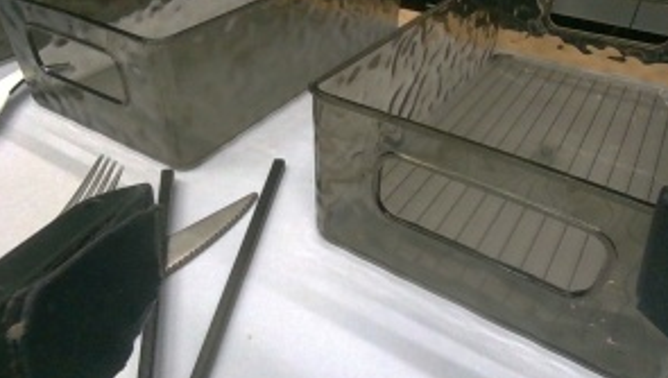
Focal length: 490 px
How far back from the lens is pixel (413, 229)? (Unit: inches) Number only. 7.6
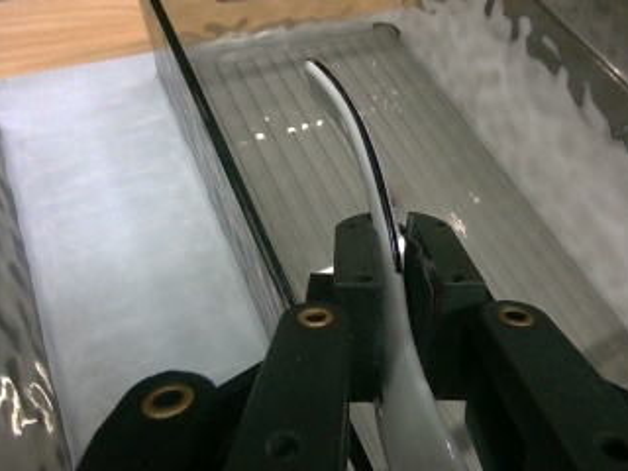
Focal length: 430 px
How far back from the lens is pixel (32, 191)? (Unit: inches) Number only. 7.6
